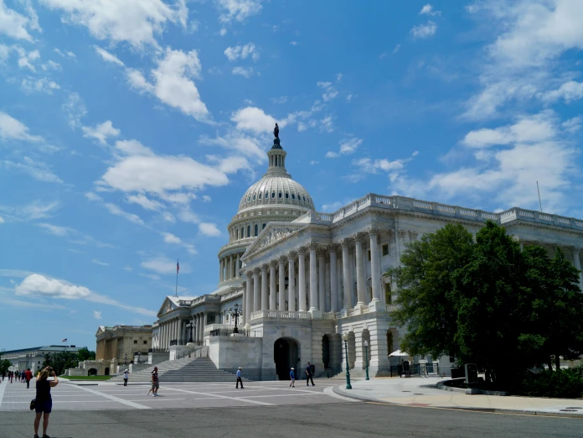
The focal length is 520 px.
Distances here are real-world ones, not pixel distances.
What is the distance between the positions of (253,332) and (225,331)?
1000 cm

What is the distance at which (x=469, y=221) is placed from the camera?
61756mm

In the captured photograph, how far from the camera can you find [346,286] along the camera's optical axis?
6000 centimetres

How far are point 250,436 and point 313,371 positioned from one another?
4270cm

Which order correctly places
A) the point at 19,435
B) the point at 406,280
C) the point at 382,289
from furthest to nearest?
the point at 382,289 > the point at 406,280 > the point at 19,435

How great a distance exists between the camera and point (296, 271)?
71127mm

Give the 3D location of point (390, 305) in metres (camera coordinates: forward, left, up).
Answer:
(53.73, -10.17, -8.89)

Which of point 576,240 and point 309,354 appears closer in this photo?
point 309,354

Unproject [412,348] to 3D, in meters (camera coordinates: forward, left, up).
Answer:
(37.54, -8.66, -9.27)

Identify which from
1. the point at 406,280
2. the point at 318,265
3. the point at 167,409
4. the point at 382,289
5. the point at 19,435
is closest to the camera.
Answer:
the point at 19,435

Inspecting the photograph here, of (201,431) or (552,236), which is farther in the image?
(552,236)

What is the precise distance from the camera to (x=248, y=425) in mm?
17148

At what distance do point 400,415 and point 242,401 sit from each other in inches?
418

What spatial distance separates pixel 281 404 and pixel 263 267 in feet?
163

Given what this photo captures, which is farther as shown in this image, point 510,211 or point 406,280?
point 510,211

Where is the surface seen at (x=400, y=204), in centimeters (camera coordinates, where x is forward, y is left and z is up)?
(5862, -1221, 162)

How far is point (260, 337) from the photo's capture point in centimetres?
5601

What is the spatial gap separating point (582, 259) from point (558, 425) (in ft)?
217

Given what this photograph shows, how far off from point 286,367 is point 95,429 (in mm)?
46499

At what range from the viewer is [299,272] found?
65.8 m

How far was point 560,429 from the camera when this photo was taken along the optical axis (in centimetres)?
1557

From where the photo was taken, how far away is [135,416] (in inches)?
819

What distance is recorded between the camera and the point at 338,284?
6496 cm
